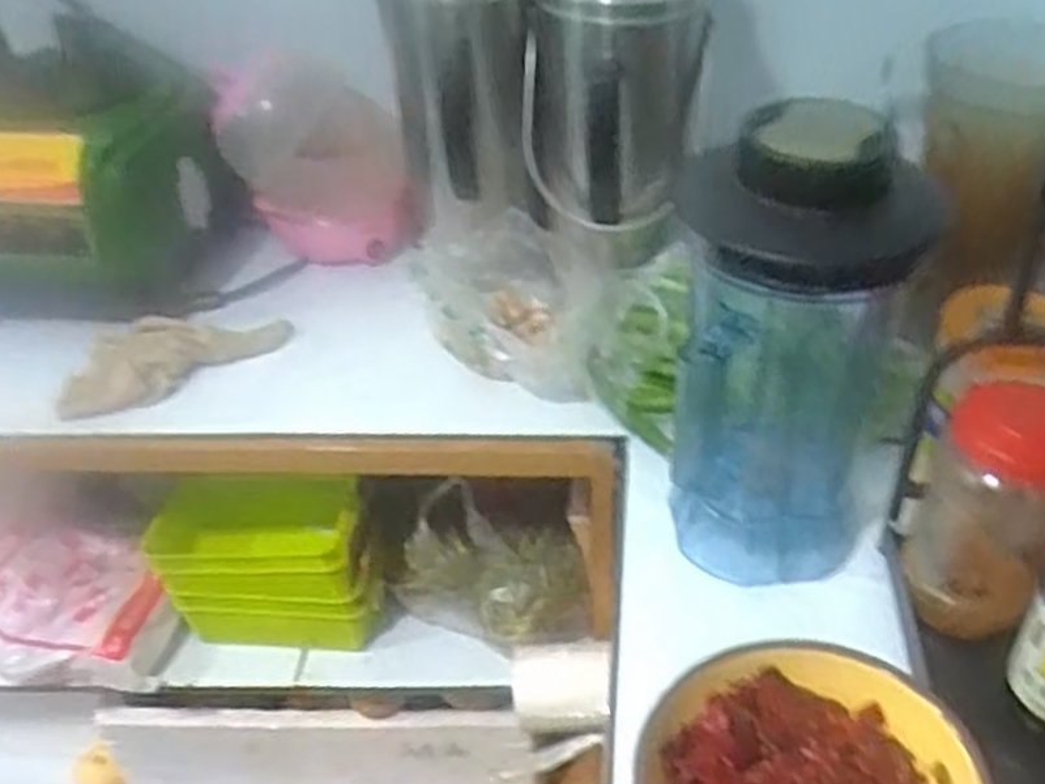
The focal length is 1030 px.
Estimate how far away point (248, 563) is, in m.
0.99
